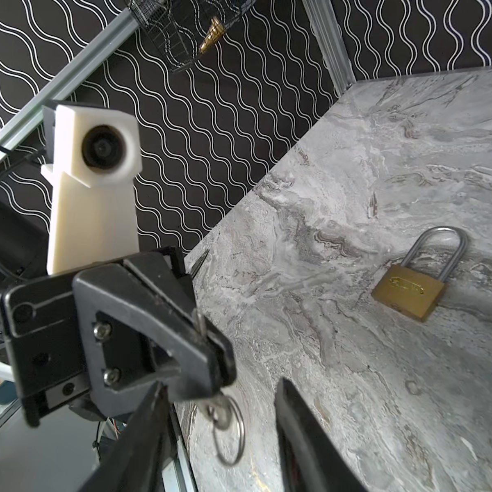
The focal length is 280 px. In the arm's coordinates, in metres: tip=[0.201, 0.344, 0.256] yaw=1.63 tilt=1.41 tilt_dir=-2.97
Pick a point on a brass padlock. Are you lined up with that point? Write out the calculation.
Brass padlock: pixel (408, 291)
Where the gripper would land if lowered straight down: (217, 396)
Error right in the picture ~ 0.101 m
Error up in the picture ~ 0.158 m
Picture right, in the arm's axes = (cos(yaw), sin(yaw)) = (cos(1.63), sin(1.63)) = (-0.059, 0.998)
Picture up, in the arm's axes = (-sin(yaw), cos(yaw)) = (-0.998, -0.059)
Move = error right * picture right + error up * picture up = 0.101 * (-0.059, 0.998) + 0.158 * (-0.998, -0.059) = (-0.164, 0.091) m
New position = tip + move = (0.201, 0.344) + (-0.164, 0.091) = (0.037, 0.435) m
Distance to move = sqrt((-0.164)**2 + 0.091**2) = 0.188 m
Lined up (within 0.02 m)? 0.188 >= 0.02, so no
